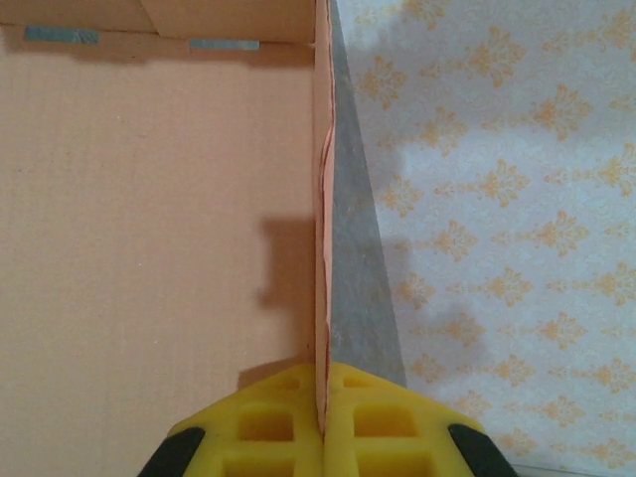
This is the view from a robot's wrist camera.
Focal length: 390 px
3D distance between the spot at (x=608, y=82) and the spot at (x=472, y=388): 44.7 centimeters
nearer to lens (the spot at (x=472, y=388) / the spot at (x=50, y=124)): the spot at (x=50, y=124)
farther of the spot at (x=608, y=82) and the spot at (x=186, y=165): the spot at (x=608, y=82)
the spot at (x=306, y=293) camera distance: 9.8 centimeters
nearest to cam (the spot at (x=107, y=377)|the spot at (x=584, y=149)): the spot at (x=107, y=377)
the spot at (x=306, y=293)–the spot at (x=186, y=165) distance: 4.9 centimeters
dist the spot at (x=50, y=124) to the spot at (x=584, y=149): 48.6 centimeters
